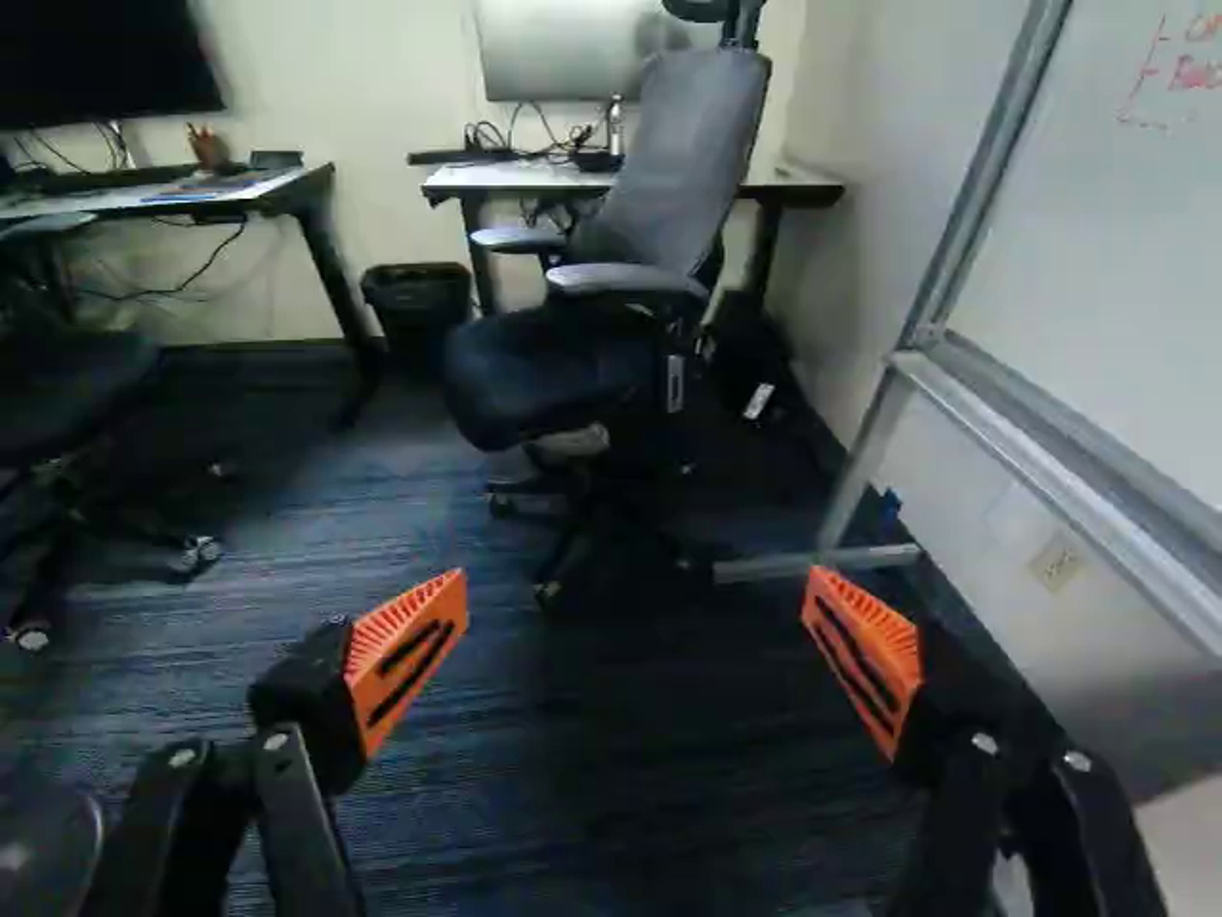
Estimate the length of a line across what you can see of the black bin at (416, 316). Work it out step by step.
Real span ≈ 44.3 cm
Endpoints: (416, 264), (416, 379)
Span in the image = 379 - 264 = 115 px
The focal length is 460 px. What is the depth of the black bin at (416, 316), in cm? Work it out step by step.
Depth = focal length * real span / span in the image = 460 * 44.3 / 115 = 177.2 cm
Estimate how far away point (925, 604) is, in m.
1.123
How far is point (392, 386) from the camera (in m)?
1.856
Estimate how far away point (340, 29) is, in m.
1.347
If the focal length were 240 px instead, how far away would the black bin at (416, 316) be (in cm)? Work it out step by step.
Depth = focal length * real span / span in the image = 240 * 44.3 / 115 = 92.5 cm
